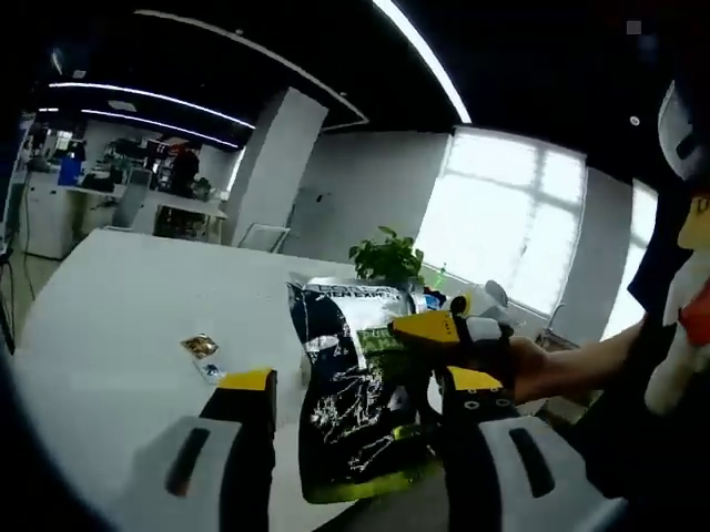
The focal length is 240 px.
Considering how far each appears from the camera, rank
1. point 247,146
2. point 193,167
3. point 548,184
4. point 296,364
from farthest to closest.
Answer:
point 193,167, point 247,146, point 548,184, point 296,364

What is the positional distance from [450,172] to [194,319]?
2.859 metres

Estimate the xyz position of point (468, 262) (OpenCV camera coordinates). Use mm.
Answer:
(1182, -35, 2362)

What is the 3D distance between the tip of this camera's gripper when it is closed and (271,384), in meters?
0.051

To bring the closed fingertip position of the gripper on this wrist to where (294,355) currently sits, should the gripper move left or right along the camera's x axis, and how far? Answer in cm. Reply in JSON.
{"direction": "left", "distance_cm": 14.3}

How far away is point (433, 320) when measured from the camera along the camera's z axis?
15.9cm

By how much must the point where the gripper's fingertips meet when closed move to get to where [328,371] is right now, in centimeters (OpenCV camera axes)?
(-1.6, 1.3, 0.4)

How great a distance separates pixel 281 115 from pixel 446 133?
2.149 m

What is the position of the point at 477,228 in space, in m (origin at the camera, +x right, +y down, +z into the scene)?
(1.285, -0.399, 2.316)

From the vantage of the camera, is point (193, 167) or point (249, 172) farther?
point (193, 167)

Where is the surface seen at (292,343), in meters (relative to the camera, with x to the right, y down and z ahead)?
(-0.162, 0.186, 0.522)

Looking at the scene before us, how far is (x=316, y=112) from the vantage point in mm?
2774

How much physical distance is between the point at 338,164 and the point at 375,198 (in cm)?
102.5

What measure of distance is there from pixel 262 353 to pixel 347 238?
2.881 m

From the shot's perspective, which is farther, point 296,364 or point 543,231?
point 543,231

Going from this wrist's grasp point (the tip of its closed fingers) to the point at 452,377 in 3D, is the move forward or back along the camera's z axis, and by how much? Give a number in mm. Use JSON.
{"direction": "back", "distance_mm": 31}

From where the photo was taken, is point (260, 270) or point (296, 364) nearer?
point (296, 364)

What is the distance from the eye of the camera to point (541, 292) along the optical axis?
1832mm

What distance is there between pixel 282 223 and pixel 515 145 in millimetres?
3219

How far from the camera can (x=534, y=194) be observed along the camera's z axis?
6.272ft

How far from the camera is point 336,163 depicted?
140.67 inches

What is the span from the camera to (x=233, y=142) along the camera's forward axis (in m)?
4.921

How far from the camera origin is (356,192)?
3.261 meters

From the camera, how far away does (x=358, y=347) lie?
140mm

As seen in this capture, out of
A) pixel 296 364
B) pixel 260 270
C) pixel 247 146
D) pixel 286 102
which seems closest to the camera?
pixel 296 364

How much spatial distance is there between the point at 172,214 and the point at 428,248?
11.861ft

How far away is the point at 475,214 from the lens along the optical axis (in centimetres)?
233.8
